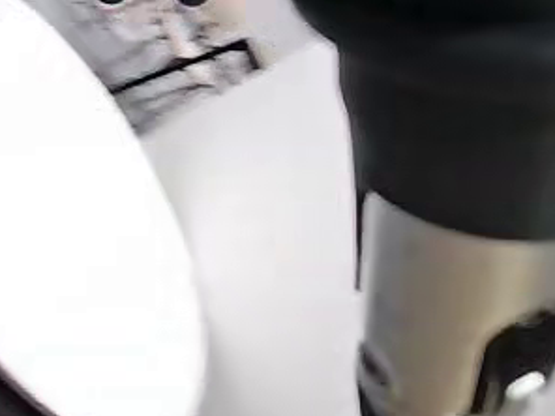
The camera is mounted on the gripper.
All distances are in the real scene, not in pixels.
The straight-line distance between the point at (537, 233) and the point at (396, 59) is 3 cm.
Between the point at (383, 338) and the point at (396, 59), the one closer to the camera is the point at (396, 59).
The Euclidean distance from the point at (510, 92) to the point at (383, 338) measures 4 cm.
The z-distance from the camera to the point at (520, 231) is 7 cm.
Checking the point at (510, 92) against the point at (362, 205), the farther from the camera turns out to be the point at (362, 205).
